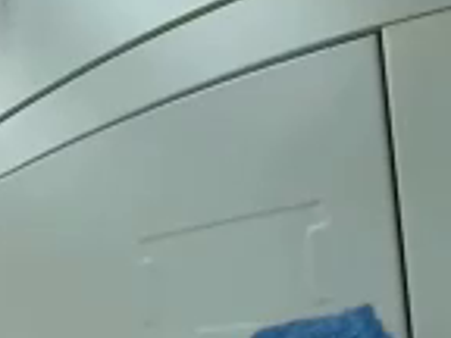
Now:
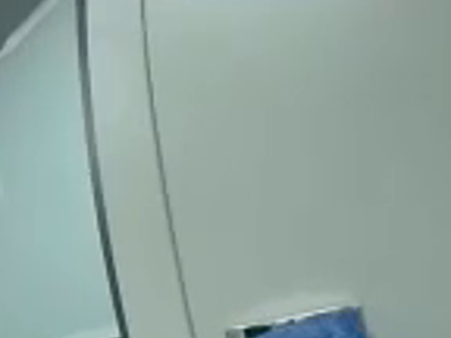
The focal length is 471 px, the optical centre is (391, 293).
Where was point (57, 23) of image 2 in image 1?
hidden
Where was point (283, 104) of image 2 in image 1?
out of view
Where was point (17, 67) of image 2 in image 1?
out of view
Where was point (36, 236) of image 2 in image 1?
out of view
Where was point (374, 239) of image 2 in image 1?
out of view
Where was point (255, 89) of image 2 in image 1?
out of view
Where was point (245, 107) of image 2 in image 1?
out of view
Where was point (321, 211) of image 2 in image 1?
out of view
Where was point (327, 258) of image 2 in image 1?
out of view
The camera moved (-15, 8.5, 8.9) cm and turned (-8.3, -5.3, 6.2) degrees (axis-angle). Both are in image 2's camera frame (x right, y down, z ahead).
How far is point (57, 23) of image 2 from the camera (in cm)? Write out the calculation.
Same point in image 1: hidden, so can't triangulate
Estimated depth: about 132.5 cm
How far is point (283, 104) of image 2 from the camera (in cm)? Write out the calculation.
Same point in image 1: out of view, so can't triangulate
Estimated depth: about 11.2 cm
